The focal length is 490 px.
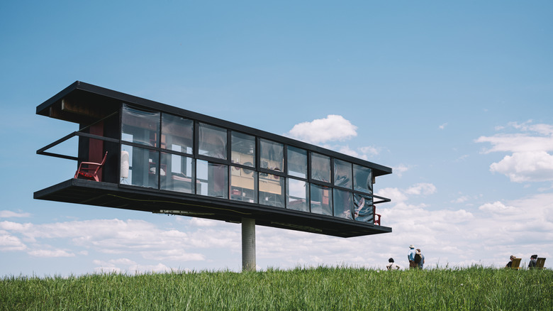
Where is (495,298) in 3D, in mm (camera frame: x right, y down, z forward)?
(4586, 2996, 10352)

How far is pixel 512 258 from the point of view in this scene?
22109mm

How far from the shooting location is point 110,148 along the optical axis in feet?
49.4

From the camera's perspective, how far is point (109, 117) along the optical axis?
51.3 feet

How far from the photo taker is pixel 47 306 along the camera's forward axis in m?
10.1

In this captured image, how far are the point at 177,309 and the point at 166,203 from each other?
8108 mm

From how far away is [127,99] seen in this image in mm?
14836

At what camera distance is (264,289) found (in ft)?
36.2

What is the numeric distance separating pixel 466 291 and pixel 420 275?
9.65 ft

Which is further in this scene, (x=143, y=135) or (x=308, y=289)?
(x=143, y=135)

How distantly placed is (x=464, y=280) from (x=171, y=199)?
8869 mm

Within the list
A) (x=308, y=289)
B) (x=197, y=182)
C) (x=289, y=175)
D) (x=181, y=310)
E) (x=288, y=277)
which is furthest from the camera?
(x=289, y=175)

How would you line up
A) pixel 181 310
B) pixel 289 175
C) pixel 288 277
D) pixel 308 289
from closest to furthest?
pixel 181 310 < pixel 308 289 < pixel 288 277 < pixel 289 175

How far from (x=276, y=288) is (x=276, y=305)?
2076 millimetres

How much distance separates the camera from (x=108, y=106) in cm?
1603

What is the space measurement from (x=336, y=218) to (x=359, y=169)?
312 cm

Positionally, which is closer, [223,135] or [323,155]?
[223,135]

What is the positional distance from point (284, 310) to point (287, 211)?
30.8 ft

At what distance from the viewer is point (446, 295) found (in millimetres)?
10602

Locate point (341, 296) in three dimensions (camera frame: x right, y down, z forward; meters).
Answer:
(1.32, 2.87, 10.07)

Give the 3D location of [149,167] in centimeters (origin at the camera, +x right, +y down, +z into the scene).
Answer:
(-387, 38, 1502)

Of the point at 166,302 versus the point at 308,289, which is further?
the point at 308,289

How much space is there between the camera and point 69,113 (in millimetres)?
16172
